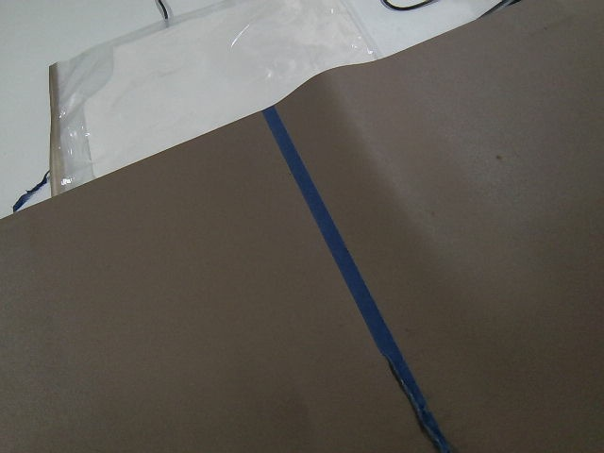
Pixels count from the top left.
(1) From where the camera stands, is point (240, 44) or point (229, 255) closer?
Solution: Point (229, 255)
(2) Which is the far one, point (301, 69) or point (88, 43)?
Solution: Point (88, 43)
(3) Is point (310, 100) nearer the camera than point (56, 123) is? Return a boolean.
Solution: True
(4) Camera distance of point (17, 159)? No need to be exact.
Solution: 49cm
(5) I'm wondering how far point (56, 123) is from point (310, 100). No need to be exact.
Solution: 34cm
(6) Please give distance of point (229, 255) from point (301, 69). No need to be exact.
Solution: 28cm
